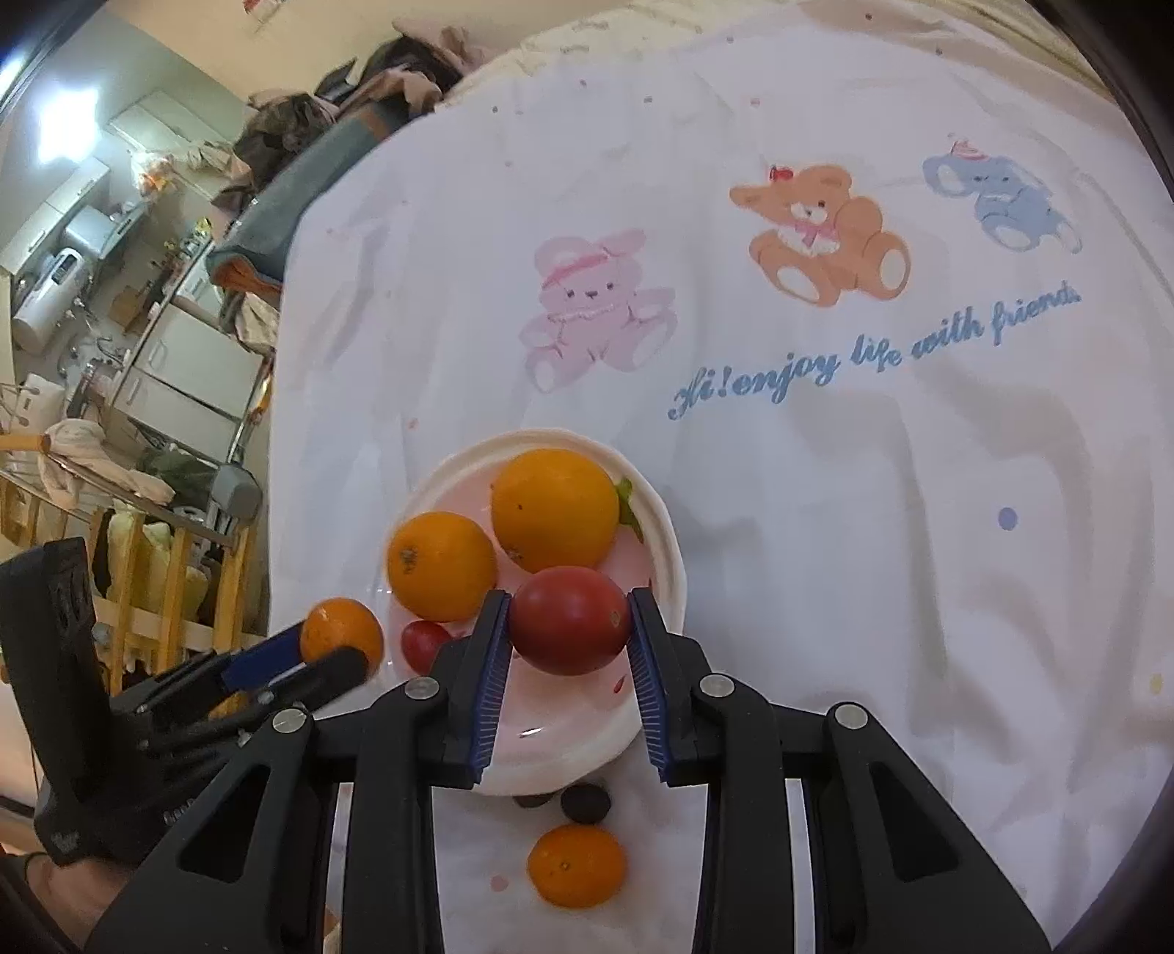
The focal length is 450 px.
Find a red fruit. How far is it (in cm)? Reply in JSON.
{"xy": [569, 614], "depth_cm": 10.3}
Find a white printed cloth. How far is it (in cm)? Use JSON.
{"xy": [845, 269], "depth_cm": 20.0}
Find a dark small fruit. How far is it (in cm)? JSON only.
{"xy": [585, 803], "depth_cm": 17.5}
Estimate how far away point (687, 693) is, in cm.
7.9
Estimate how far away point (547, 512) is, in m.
0.19
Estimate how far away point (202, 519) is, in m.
1.65
